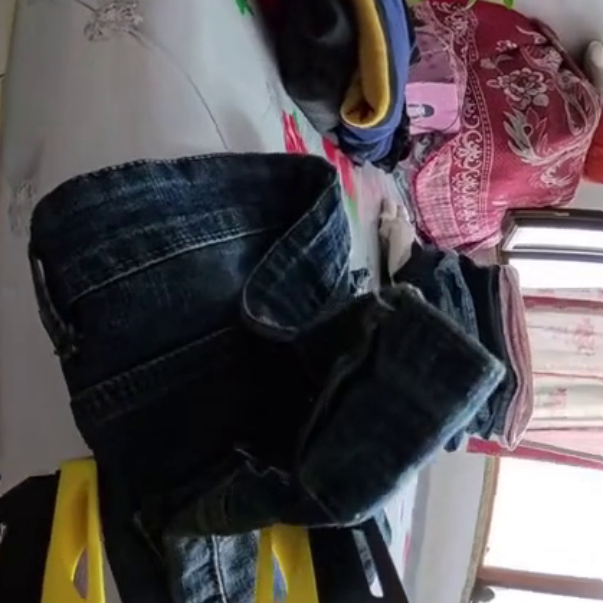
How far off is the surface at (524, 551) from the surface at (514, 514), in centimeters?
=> About 23.7 cm.
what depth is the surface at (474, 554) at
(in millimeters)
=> About 1859 mm.
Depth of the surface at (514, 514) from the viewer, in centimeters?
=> About 196.6 cm.
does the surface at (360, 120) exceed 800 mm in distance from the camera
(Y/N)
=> N.
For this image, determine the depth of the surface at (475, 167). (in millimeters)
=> About 1296 mm.
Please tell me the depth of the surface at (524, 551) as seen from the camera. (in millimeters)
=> About 1894 mm.
